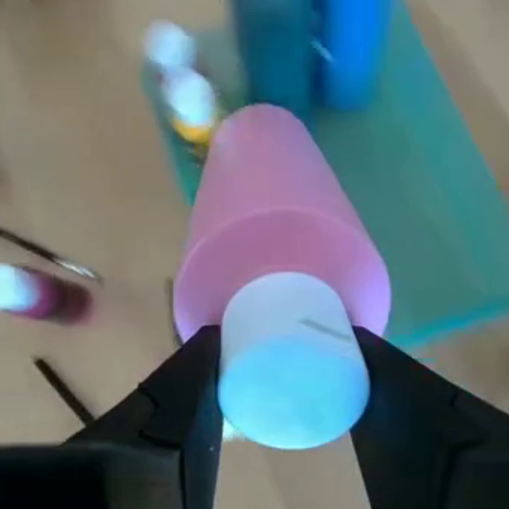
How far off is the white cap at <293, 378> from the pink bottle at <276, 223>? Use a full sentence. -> The 3D distance between the pink bottle at <276, 223> and the white cap at <293, 378> comes to 3.6 cm.
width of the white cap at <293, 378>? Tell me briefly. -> The white cap at <293, 378> measures 2.5 cm across.
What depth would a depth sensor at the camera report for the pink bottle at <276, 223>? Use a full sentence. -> The distance from the camera to the pink bottle at <276, 223> is 10.6 cm.
